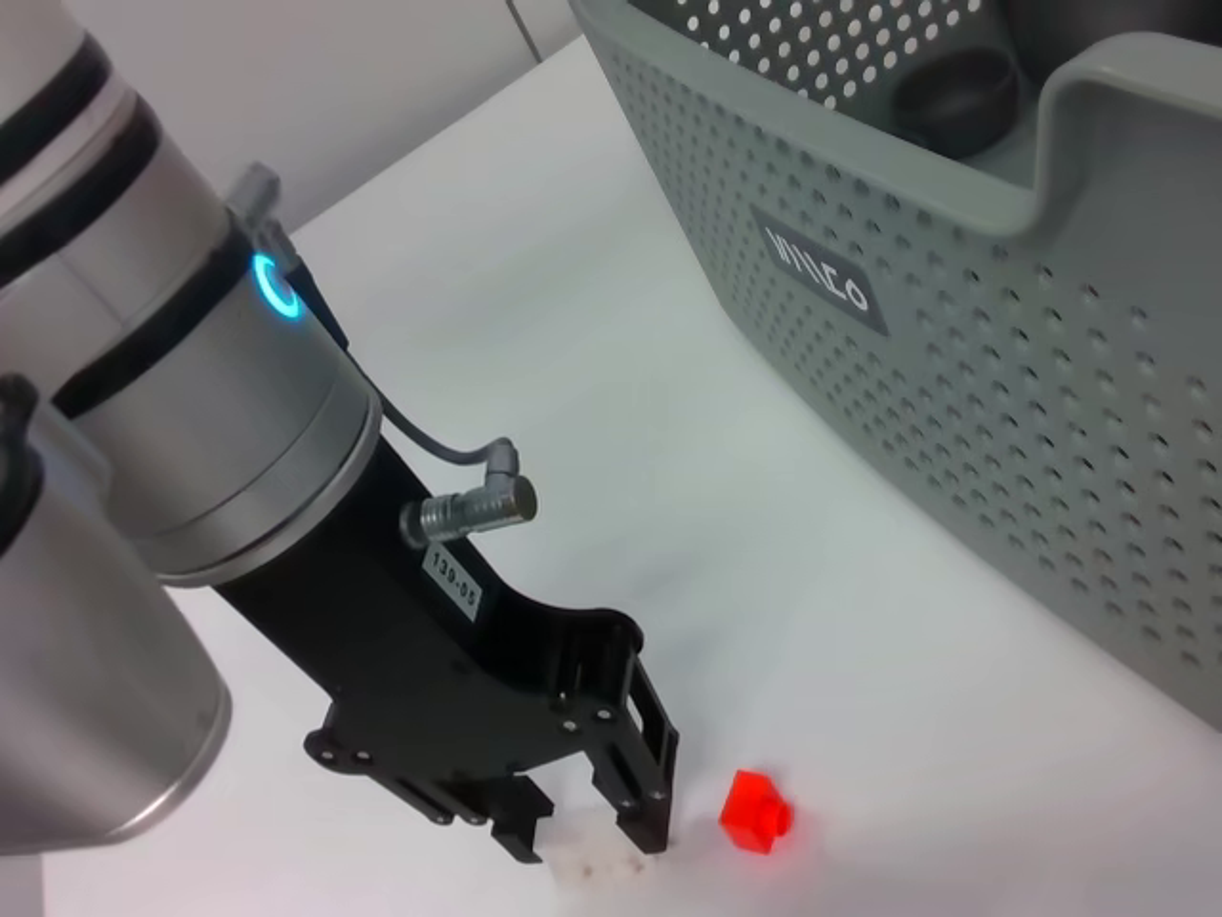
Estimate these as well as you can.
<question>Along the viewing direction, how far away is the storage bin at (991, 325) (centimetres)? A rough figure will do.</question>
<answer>23 centimetres from the camera.</answer>
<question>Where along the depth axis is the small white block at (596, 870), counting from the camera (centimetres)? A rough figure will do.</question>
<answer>Estimated at 32 centimetres.</answer>
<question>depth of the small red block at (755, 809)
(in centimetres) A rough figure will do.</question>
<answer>Its depth is about 30 centimetres.</answer>
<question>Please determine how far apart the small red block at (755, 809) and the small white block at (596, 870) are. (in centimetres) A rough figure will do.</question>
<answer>I get 5 centimetres.</answer>
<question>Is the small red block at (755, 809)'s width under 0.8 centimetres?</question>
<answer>No.</answer>
